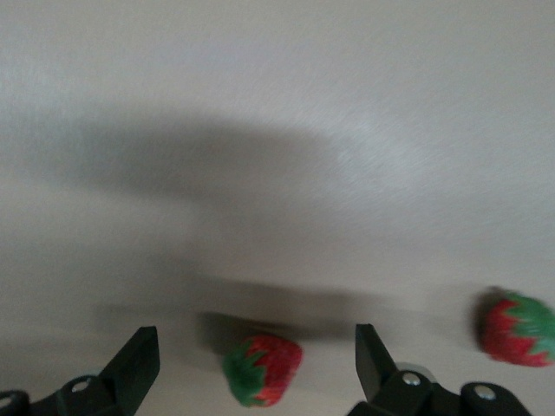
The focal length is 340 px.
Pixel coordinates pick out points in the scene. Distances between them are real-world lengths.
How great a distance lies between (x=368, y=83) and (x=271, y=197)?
67mm

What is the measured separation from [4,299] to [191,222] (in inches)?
4.00

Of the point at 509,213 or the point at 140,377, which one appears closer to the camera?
the point at 140,377

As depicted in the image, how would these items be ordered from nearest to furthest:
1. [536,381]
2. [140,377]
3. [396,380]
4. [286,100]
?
[396,380]
[140,377]
[286,100]
[536,381]

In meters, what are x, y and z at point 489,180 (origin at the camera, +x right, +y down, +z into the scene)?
(0.100, -0.014, 0.158)

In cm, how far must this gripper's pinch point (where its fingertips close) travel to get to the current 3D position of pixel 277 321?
1.2

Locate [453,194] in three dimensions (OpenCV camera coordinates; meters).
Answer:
(0.083, -0.007, 0.159)

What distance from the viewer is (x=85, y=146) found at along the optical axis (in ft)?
0.501

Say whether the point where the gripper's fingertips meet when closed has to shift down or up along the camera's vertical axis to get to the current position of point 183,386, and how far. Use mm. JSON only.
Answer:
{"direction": "down", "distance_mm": 33}

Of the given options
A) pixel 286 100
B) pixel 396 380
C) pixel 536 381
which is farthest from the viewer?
pixel 536 381

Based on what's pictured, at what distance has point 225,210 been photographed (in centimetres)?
15.9

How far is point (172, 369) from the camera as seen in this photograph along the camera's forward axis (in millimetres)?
172

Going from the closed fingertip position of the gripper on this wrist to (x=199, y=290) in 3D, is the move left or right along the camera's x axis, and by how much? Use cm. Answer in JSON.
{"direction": "left", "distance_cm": 2.9}

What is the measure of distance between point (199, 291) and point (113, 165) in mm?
72

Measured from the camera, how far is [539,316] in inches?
5.88

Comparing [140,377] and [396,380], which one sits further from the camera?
[140,377]

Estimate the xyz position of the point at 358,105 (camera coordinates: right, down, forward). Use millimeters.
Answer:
(36, -47, 152)

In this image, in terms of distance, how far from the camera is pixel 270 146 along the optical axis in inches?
6.06

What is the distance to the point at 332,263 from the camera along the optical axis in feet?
0.537

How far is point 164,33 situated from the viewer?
0.145m

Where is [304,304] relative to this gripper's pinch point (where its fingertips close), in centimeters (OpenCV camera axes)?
(2.3, -1.2, 0.3)

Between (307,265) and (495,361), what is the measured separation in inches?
4.47

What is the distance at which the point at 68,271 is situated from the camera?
0.162 m

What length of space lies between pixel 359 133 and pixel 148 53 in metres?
0.100

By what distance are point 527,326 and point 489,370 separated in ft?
0.139

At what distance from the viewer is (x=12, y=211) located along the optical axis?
0.514 feet

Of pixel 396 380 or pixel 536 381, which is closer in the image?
pixel 396 380
